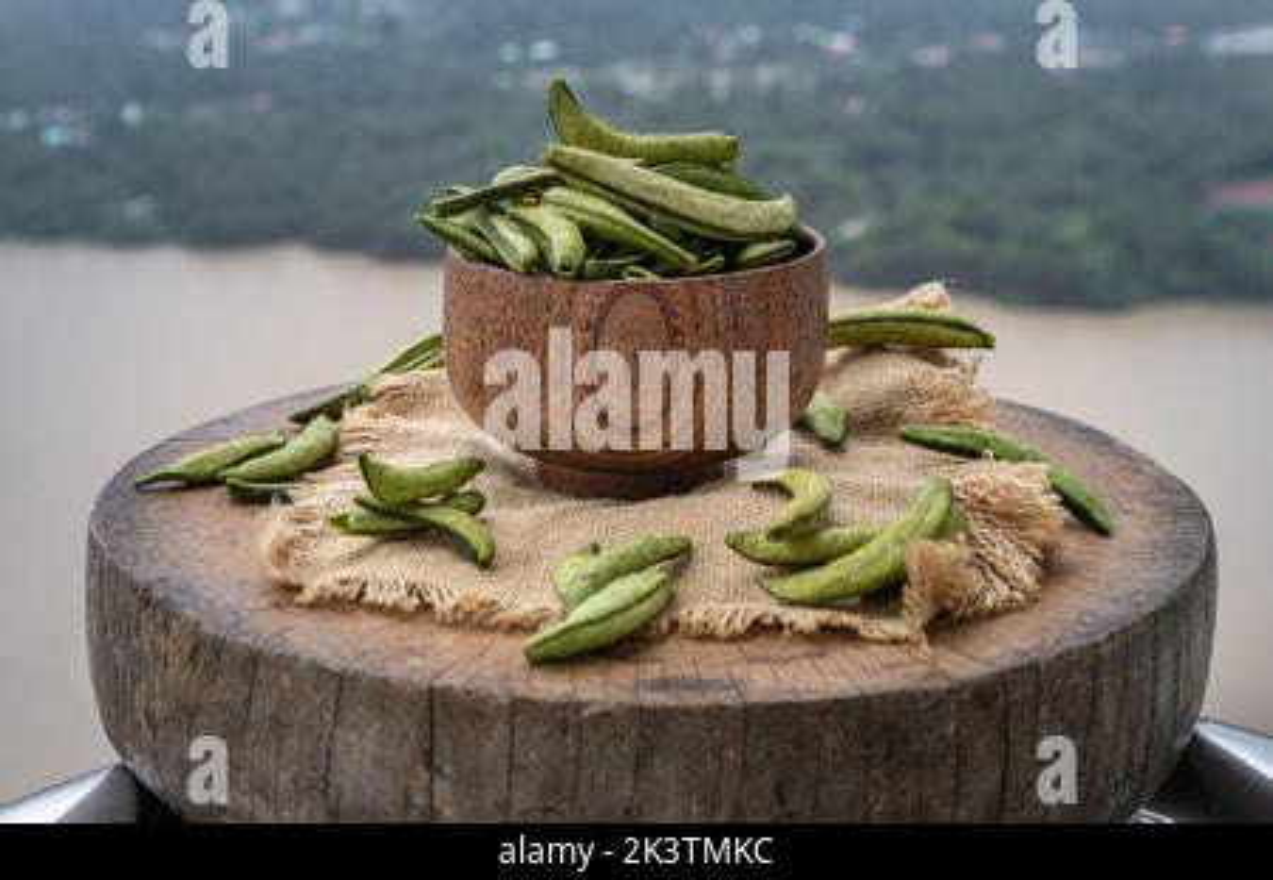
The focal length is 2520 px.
Depth to the green snap pea @ (677, 196), please.
=> The camera is 0.717 metres from the green snap pea @ (677, 196).
Give an estimate of the overall length of the pile of snap peas @ (618, 205).
=> I'd guess 0.107 metres.
What is the length of the wooden round slab at its widest or tallest, whichever is longer?
=> I'd put the wooden round slab at 0.287 metres.
What's the real length of the wooden bowl, longest dimension?
=> Roughly 0.107 metres.
What's the overall length of the green snap pea @ (677, 196)?
=> around 0.073 metres
